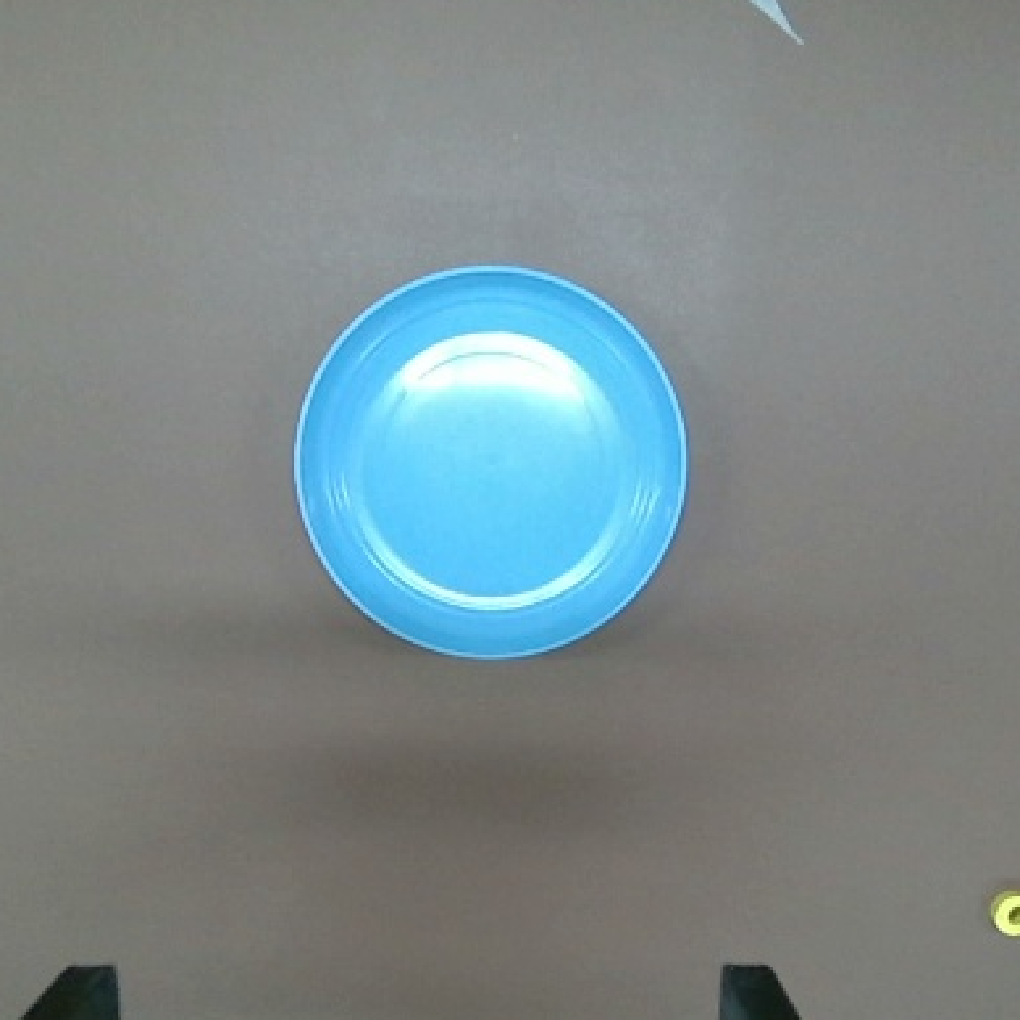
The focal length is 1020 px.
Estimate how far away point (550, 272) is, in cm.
52.0
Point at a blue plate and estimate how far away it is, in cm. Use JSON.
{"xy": [492, 448], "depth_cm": 52.9}
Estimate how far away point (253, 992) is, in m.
0.592
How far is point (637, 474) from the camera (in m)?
0.527
